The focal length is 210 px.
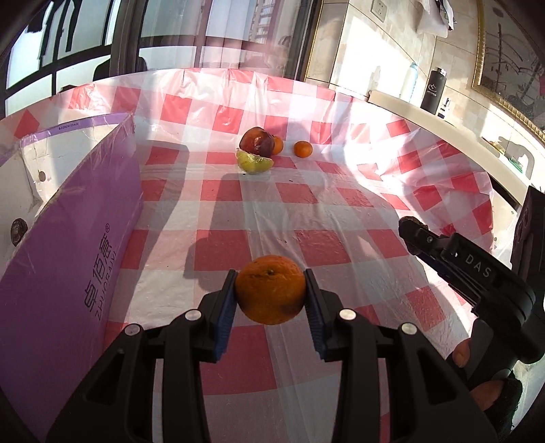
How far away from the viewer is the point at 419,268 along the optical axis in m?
0.241

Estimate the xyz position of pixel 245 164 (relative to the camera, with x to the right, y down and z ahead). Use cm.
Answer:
(-4.0, -9.2, 31.2)

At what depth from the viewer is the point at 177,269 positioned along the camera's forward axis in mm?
181

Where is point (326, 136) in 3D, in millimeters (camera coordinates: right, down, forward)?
(130, -210, 458)

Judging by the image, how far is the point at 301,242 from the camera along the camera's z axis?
239mm

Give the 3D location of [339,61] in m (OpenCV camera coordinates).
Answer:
(0.200, -0.480, 0.460)

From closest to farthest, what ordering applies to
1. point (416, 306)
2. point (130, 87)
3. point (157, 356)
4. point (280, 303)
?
point (157, 356), point (280, 303), point (416, 306), point (130, 87)

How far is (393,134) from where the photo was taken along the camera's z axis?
430 mm

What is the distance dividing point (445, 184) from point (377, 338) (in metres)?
0.436

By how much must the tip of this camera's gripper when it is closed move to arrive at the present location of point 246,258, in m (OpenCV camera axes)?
(-0.025, -0.001, 0.077)

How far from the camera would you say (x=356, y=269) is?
221mm

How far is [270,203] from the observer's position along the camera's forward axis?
11.29 inches

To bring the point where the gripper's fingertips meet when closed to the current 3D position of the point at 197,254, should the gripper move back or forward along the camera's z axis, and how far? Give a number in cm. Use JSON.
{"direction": "forward", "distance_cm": 6.8}

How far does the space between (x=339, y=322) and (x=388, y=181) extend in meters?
0.469

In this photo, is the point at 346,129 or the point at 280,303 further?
the point at 346,129

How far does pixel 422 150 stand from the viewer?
0.376m

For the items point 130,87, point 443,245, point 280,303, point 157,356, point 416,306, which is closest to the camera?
point 157,356

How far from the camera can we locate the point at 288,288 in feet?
0.320

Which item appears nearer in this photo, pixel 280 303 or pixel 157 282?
pixel 280 303

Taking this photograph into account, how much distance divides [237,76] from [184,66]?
1.080 feet

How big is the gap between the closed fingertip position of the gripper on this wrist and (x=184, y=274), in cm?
9.4

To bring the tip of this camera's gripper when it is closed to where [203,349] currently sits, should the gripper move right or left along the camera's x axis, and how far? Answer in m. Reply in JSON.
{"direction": "left", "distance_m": 0.023}

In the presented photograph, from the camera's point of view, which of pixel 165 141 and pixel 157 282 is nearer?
pixel 157 282

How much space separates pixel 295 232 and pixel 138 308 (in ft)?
0.619

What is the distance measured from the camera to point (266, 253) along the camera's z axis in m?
0.218

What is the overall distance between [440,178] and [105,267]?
551 mm

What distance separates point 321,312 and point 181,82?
42.5cm
